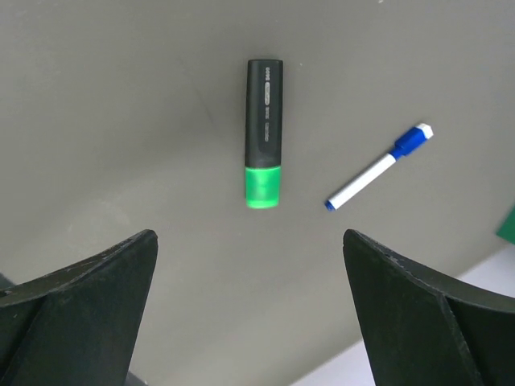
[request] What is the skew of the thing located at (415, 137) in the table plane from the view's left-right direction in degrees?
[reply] 36
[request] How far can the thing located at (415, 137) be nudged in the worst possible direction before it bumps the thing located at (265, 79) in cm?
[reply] 5.4
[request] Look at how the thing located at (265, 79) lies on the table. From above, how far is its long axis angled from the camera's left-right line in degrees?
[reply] 88
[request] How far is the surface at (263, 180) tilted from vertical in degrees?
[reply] 82
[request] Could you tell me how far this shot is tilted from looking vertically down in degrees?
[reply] 31
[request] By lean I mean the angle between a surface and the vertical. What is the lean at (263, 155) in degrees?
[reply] 84
